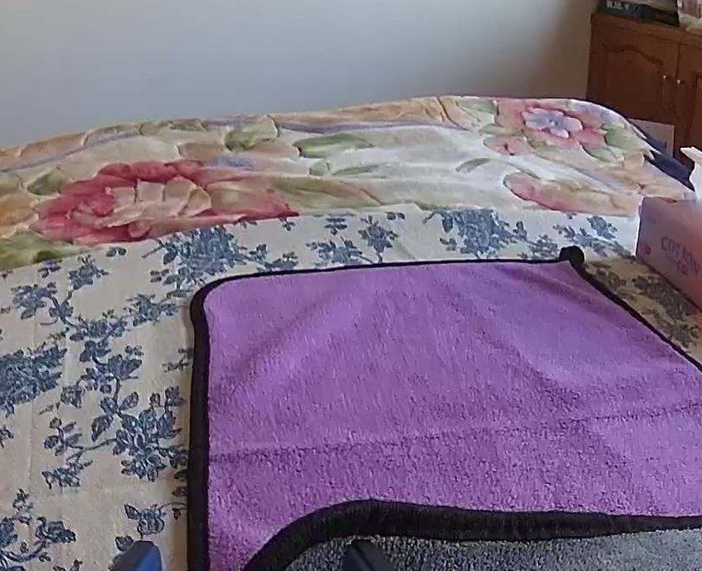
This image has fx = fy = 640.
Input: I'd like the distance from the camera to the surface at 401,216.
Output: 53.6cm
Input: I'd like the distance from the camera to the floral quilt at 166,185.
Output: 68.7cm
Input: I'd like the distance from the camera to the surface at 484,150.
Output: 83.3cm
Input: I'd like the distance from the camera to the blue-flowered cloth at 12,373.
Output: 32.0cm
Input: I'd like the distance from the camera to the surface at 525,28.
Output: 173.0cm
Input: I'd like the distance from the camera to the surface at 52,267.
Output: 45.2cm
